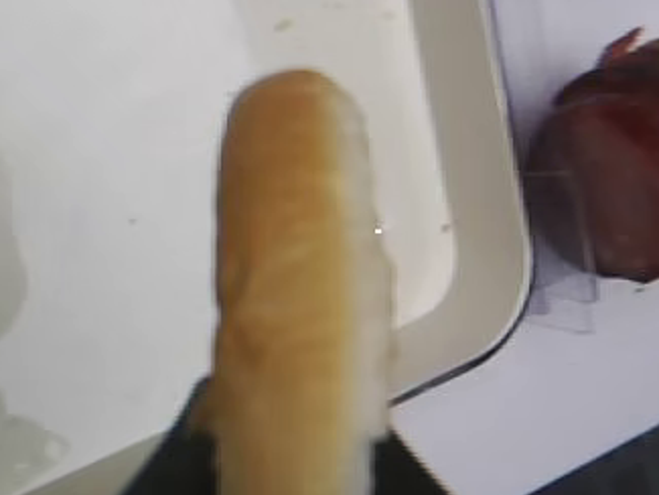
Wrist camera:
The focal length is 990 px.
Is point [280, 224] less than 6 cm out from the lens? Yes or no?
No.
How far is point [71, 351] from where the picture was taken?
25 cm.
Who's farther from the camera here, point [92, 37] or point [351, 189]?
Point [92, 37].
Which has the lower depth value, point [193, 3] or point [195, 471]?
Point [195, 471].
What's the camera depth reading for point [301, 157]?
9 cm.
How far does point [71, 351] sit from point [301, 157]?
18 cm.
